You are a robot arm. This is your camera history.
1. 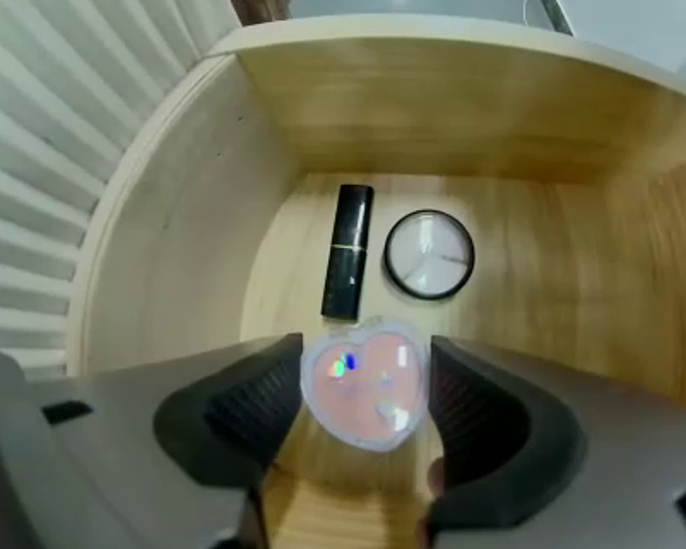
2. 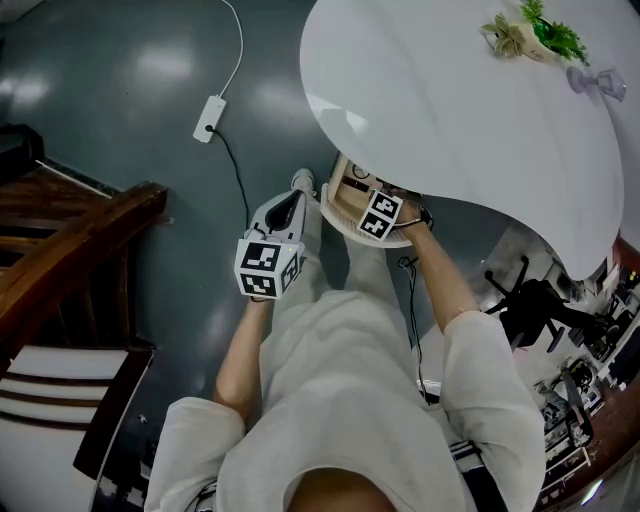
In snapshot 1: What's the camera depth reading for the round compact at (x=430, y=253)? 0.143 m
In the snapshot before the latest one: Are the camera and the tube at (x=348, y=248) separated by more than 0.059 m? Yes
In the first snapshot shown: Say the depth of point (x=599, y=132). 0.079 m
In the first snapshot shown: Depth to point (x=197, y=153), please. 0.087 m
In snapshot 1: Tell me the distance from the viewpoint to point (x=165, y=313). 0.105 m
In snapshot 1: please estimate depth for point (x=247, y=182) 0.124 m
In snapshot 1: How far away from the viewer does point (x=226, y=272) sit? 0.143 m
